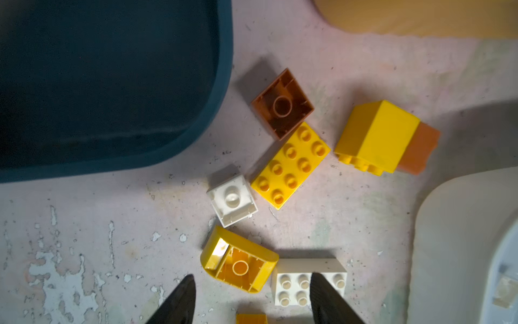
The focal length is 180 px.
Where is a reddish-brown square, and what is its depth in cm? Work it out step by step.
Pixel: (281, 103)
Edges: (269, 86), (299, 124)
Span in the image = sqrt((299 - 269)^2 + (124 - 86)^2) = 48 px
Physical span: about 3.2 cm
Distance from the camera = focal length * physical span / span in the image = 180 * 3.2 / 48 = 12.0 cm
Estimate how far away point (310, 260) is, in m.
0.175
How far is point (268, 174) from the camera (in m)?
0.146
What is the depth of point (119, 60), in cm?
12.7
